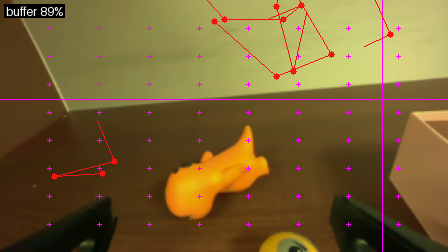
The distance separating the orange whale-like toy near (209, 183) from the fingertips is 184 mm.
